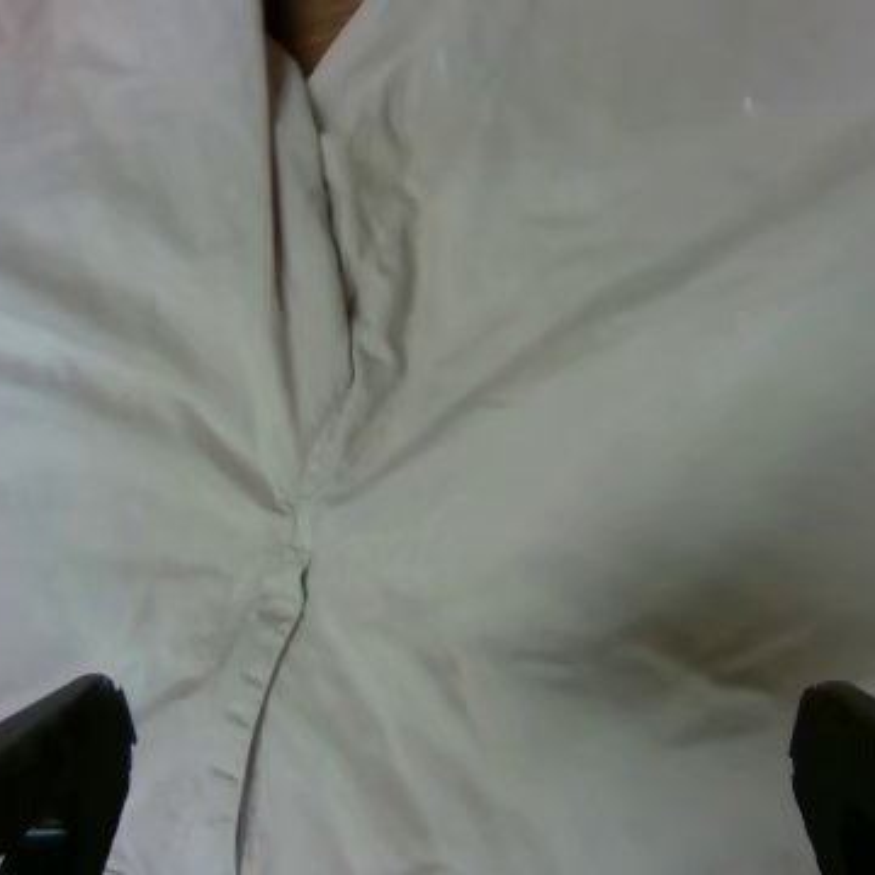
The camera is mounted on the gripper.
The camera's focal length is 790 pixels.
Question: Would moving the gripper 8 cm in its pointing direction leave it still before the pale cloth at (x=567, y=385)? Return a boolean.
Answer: True

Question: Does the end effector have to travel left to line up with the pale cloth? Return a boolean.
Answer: False

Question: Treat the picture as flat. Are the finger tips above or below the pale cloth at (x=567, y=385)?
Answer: Below

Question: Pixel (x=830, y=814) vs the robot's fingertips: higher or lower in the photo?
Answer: Lower

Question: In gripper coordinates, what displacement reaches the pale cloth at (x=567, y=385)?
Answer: 3.6 cm to the right, 2.7 cm down, 18.5 cm forward

